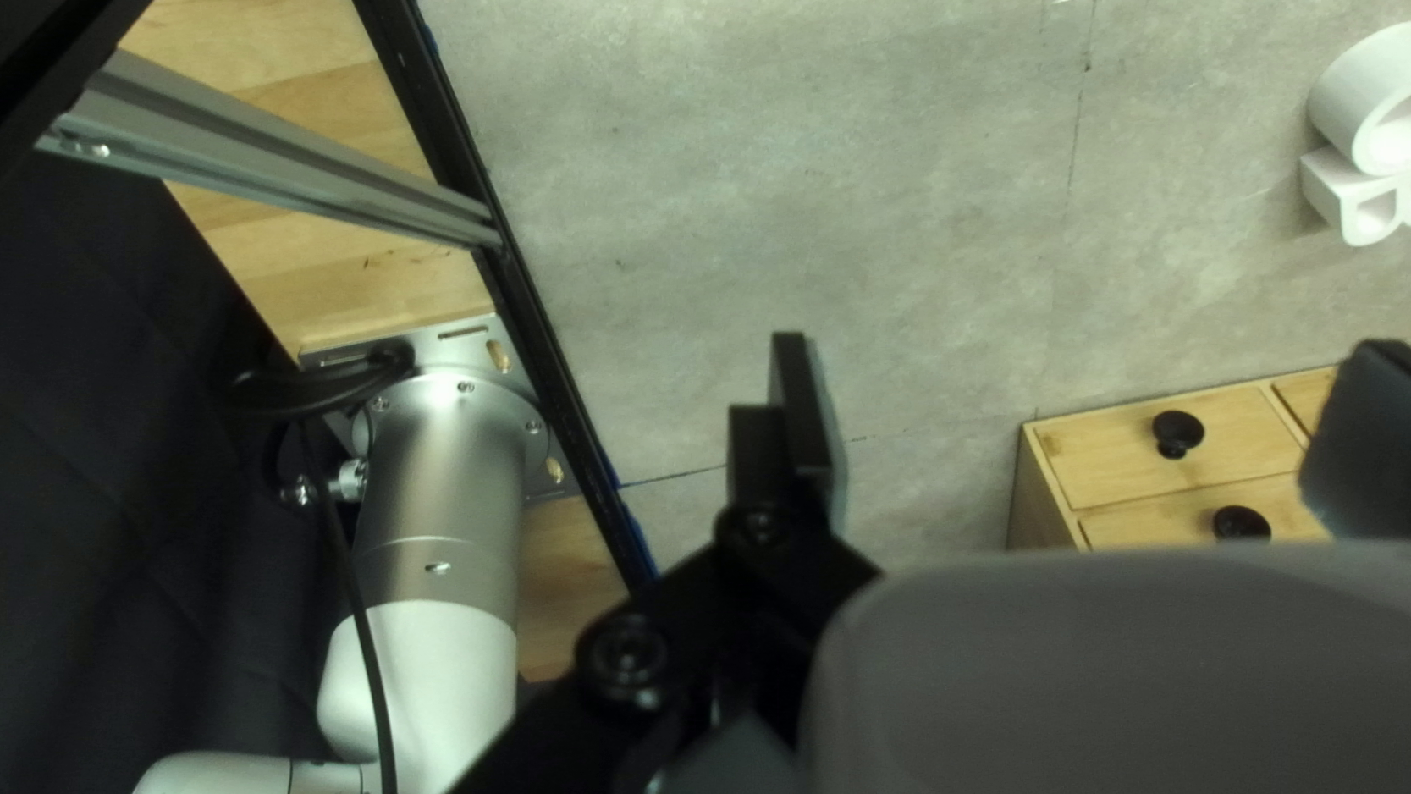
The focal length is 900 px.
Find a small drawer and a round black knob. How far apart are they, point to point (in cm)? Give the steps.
Small drawer: pixel (1112, 468), depth ≈ 59.8 cm
Round black knob: pixel (1180, 430), depth ≈ 58.9 cm
Difference in the image plane ≈ 4.8 cm
Depth difference = 59.8 - 58.9 = 0.9 cm
Distance = sqrt(difference in the image plane^2 + depth difference^2) = sqrt(4.8^2 + 0.9^2) = 4.9 cm
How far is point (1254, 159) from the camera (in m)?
0.501
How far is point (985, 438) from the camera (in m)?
0.658
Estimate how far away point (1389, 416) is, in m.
0.131
